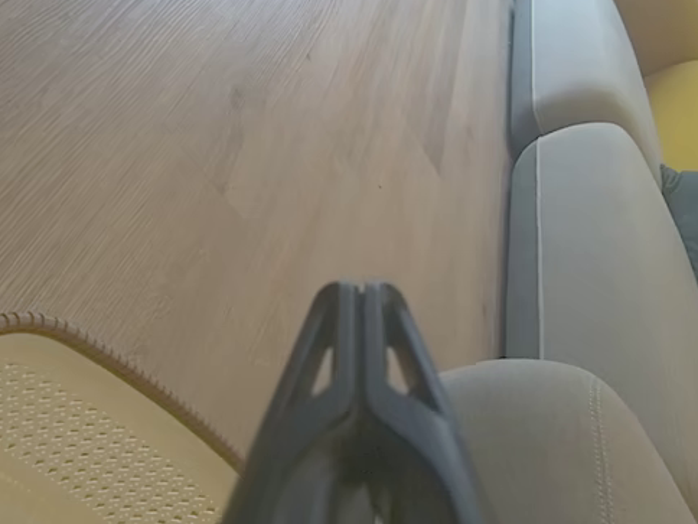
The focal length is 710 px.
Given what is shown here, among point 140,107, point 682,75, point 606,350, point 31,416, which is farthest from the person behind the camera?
point 682,75

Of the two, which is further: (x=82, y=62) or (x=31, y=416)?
(x=82, y=62)

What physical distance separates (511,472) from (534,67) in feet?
5.30

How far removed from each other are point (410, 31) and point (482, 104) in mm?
389

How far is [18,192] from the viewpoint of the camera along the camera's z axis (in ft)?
1.94

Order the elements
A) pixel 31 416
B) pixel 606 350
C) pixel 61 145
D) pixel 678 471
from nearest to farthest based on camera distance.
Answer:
pixel 31 416
pixel 61 145
pixel 678 471
pixel 606 350

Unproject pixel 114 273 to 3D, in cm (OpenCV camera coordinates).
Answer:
(-21.4, 1.0, 65.7)

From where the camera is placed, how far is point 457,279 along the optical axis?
133.9 cm

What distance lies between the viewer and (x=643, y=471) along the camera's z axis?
684 millimetres

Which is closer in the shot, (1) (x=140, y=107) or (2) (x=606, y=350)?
(1) (x=140, y=107)

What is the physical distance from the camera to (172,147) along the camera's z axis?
769 millimetres

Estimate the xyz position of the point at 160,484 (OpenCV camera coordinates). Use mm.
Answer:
(-135, 160, 525)

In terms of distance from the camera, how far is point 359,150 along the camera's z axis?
3.763 ft

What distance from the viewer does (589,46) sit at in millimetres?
1952

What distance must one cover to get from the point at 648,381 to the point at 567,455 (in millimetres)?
565

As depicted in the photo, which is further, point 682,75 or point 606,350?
point 682,75

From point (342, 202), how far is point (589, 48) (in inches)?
49.41

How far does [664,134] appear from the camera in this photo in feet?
7.70

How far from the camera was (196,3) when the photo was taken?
2.887 ft

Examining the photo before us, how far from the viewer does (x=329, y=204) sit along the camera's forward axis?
3.333ft

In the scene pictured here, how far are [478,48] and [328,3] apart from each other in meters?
0.86

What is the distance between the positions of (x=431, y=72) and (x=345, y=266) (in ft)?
2.42

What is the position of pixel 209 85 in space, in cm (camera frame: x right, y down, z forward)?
(-16.9, -21.4, 85.2)
